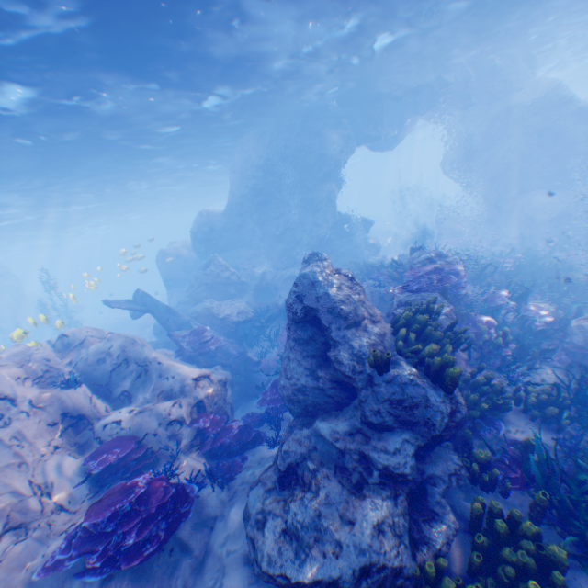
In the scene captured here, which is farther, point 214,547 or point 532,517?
point 214,547

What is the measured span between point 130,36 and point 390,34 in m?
11.4

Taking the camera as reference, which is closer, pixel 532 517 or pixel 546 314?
pixel 532 517

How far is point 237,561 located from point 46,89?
15.8 meters

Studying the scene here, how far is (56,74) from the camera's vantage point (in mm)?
10352

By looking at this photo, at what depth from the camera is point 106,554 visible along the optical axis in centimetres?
427

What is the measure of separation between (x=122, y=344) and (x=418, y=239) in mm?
33396

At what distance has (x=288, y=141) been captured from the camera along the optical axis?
69.4 ft

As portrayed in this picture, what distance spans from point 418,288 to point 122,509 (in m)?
8.23

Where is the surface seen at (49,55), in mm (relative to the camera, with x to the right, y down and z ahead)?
(-7840, -7634, 9414)

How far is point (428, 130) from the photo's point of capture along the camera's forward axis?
40969mm

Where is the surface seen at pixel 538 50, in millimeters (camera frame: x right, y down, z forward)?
(17984, -17849, 21594)

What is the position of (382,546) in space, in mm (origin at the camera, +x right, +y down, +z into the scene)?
(1140, 3242, 3779)

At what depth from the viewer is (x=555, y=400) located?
618cm

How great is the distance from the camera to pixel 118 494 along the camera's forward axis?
4.82 meters

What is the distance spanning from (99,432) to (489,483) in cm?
804

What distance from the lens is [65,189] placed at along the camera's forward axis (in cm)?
2311

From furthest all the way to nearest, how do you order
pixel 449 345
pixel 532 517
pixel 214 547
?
pixel 449 345 → pixel 214 547 → pixel 532 517

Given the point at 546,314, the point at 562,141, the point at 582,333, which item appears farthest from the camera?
the point at 562,141

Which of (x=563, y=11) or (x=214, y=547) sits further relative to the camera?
(x=563, y=11)

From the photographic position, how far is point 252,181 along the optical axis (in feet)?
71.7

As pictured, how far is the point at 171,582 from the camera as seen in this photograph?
16.0ft

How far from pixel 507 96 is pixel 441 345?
23.7 metres
